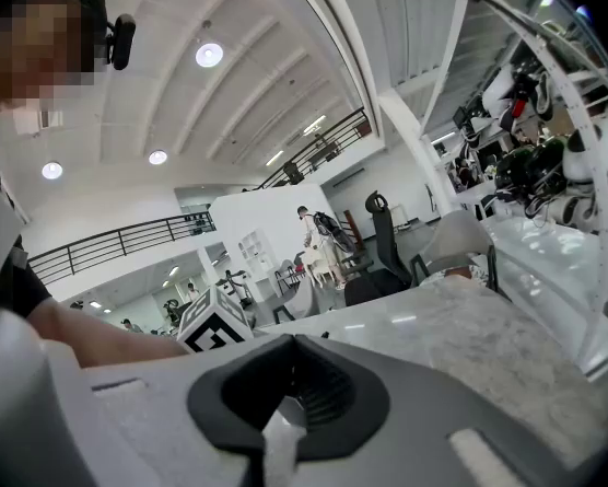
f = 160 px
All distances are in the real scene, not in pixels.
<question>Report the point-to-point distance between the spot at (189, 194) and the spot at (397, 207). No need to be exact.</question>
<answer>7.8 m</answer>
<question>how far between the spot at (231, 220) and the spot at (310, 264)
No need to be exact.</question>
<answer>3.1 m</answer>
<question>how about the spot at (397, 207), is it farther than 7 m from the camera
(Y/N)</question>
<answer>N</answer>
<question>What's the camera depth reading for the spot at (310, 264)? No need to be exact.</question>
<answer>3.7 m</answer>
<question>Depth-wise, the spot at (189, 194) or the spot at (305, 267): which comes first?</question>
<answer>the spot at (305, 267)</answer>
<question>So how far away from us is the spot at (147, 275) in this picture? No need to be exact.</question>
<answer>4.1 m</answer>
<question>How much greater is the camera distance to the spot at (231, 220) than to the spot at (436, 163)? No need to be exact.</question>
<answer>3.3 m</answer>
